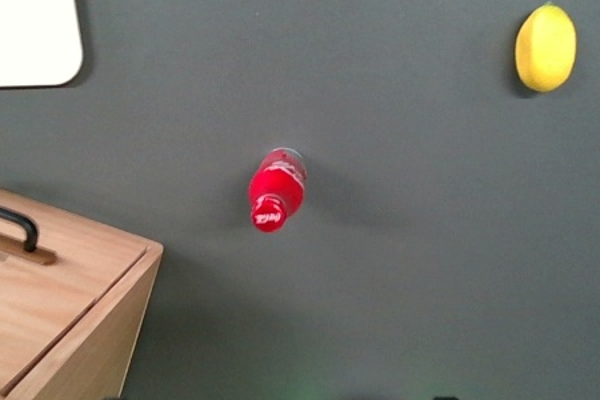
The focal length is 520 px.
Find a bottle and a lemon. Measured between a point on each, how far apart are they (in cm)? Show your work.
Bottle: at (276, 190), depth ≈ 43.9 cm
Lemon: at (546, 46), depth ≈ 50.7 cm
Difference in the image plane ≈ 30.3 cm
Depth difference = 50.7 − 43.9 = 6.8 cm
Total distance = √(difference in the image plane² + depth difference²) = √(30.3² + 6.8²) = 31.1 cm
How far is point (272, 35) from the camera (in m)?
0.543
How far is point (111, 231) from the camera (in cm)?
58.5
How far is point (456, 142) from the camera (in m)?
0.576
